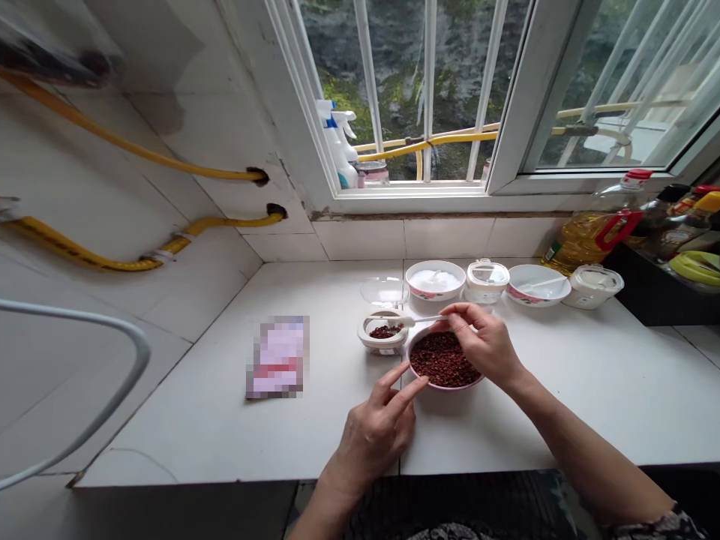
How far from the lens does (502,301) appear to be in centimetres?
42.7

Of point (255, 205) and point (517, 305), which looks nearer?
point (517, 305)

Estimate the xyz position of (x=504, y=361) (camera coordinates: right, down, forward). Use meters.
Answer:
(0.151, 0.129, 0.218)

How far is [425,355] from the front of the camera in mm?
347

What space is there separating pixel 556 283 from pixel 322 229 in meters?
0.522

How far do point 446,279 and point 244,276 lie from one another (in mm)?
462

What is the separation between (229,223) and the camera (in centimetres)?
55.5

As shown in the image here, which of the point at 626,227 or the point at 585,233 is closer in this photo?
the point at 626,227

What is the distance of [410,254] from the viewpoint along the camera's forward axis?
58.2 centimetres

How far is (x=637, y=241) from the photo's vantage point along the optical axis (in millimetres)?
344

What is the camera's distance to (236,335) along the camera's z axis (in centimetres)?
48.8

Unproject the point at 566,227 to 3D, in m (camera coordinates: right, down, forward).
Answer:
(0.421, -0.119, 0.400)

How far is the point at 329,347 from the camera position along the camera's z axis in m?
0.435

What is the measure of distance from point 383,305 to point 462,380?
18.1 cm

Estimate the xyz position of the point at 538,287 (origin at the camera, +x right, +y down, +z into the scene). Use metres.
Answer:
(0.365, 0.047, 0.413)

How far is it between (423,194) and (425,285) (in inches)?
10.58

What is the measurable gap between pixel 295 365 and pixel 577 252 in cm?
58.7

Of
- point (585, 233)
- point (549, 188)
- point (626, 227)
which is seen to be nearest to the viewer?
point (626, 227)

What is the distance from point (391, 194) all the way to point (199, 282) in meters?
0.422

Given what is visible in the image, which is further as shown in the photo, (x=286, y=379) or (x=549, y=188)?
(x=549, y=188)

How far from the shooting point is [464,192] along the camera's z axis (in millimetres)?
479

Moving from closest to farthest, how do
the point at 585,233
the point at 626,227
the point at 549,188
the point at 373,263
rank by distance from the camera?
1. the point at 626,227
2. the point at 585,233
3. the point at 549,188
4. the point at 373,263

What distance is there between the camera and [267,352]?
0.455 meters
